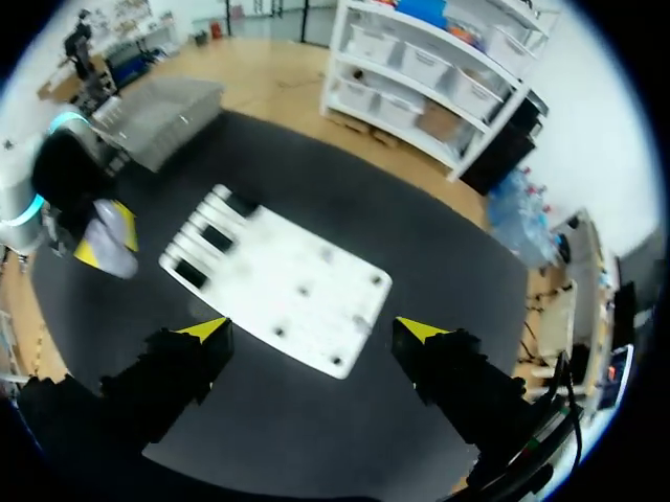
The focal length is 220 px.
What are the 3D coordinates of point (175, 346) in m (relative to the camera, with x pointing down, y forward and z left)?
(0.036, 0.059, 0.051)

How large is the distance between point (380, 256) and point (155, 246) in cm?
34.8

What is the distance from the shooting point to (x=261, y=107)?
1.52 meters

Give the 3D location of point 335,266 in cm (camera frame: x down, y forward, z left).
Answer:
(3.0, 29.8, -1.9)

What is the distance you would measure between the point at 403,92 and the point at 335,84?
1.733 ft

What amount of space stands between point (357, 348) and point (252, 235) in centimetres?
20.7

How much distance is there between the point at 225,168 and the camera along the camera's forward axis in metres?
0.34

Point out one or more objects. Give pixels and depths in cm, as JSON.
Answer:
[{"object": "worktop", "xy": [314, 429], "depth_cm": 21.5}]

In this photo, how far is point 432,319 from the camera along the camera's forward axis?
0.29 m

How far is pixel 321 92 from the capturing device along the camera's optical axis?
1.69m

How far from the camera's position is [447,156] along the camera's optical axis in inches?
53.63

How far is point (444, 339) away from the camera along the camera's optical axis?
2.85 inches

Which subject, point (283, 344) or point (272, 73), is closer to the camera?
point (283, 344)

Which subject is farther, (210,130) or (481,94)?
(481,94)

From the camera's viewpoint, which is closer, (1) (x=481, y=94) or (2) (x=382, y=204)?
(2) (x=382, y=204)

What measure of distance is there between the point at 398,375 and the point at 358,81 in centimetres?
155.3

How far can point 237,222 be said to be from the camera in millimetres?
302

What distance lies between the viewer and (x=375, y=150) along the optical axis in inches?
57.64
